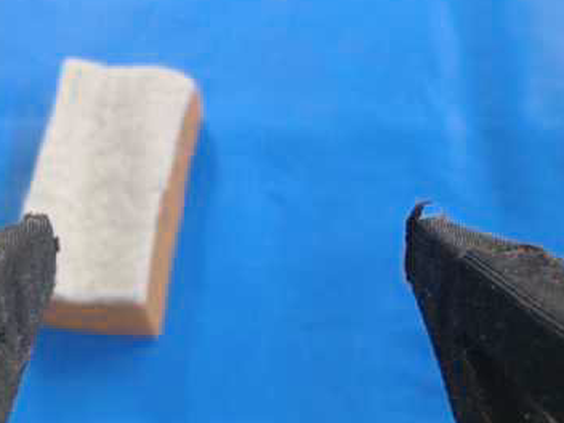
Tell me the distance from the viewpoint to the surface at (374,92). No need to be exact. 18 in or so.
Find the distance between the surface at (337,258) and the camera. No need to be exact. I'd say 16 in.
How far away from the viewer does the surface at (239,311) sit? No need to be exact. About 15 in.
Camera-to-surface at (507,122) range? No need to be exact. Roughly 17 in.
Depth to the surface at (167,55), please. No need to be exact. Maybe 18 in.
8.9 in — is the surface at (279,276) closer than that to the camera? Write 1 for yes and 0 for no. 0
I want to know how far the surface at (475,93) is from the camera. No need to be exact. Somewhere near 17 in.
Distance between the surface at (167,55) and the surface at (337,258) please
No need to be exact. Around 5 in, point to point.
